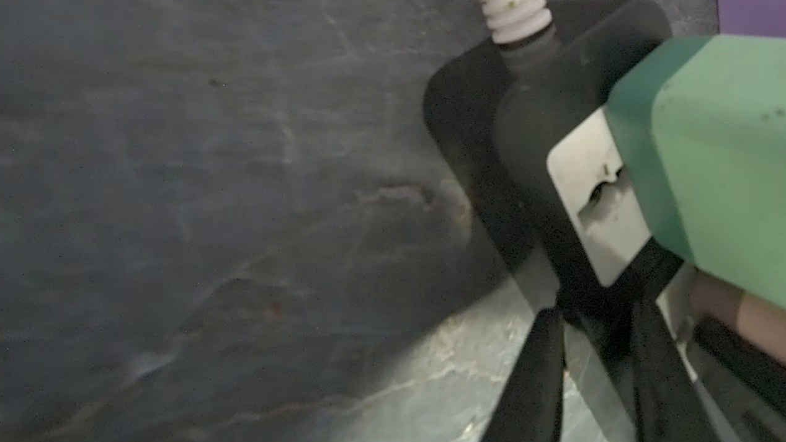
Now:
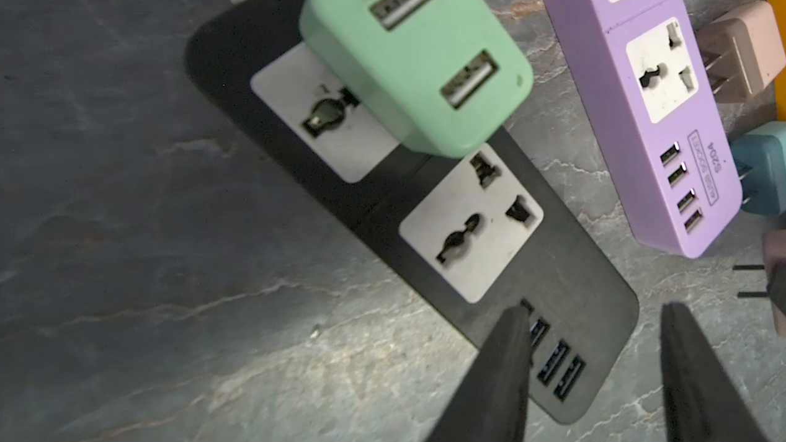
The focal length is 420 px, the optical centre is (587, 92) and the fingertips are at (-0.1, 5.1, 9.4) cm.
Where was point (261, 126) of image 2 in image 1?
[548, 215]
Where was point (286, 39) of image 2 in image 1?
[586, 104]
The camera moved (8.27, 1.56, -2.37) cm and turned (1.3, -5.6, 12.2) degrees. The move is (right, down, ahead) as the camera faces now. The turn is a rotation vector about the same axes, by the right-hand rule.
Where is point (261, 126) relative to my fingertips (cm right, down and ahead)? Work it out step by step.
In image 1: (548, 215)
Lens distortion: small
Without the rotation = (548, 215) rotated by (-1.3, 5.6, -12.2) degrees = (617, 226)
Disparity in x = 617 - 261 = 356 px
Pixels from centre = 617 - 587 = 30 px
Depth = (focal length * move right - pixels from centre * move ahead) / disparity = (420 * 8.27 - 30 * (-2.37)) / 356 = (3473.4 - (-71.1)) / 356 = 3544.5 / 356 = 10.0 cm
Right of the camera = (x - centre x) * depth / focal length = (261 - 587) * 10.0 / 420 = -7.8 cm
Down from the camera = (y - centre y) * depth / focal length = (126 - 92) * 10.0 / 420 = 0.8 cm
From the fingertips = (right, down, depth) - fingertips = (-7.8, 0.8, 10.0) - (-0.1, 5.1, 9.4) = (-7.7, -4.3, 0.6) cm
Would closing now pinch that exact spot? no
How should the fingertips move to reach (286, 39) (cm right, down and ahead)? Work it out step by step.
In image 1: (586, 104)
Lens distortion: small
Without the rotation = (586, 104) rotated by (-1.3, 5.6, -12.2) degrees = (630, 109)
Disparity in x = 630 - 286 = 344 px
Pixels from centre = 630 - 587 = 43 px
Depth = (focal length * move right - pixels from centre * move ahead) / disparity = (420 * 8.27 - 43 * (-2.37)) / 344 = (3473.4 - (-101.91)) / 344 = 3575.31 / 344 = 10.4 cm
Right of the camera = (x - centre x) * depth / focal length = (286 - 587) * 10.4 / 420 = -7.5 cm
Down from the camera = (y - centre y) * depth / focal length = (39 - 92) * 10.4 / 420 = -1.3 cm
From the fingertips = (right, down, depth) - fingertips = (-7.5, -1.3, 10.4) - (-0.1, 5.1, 9.4) = (-7.4, -6.4, 1.0) cm
Would closing now pinch that exact spot? no
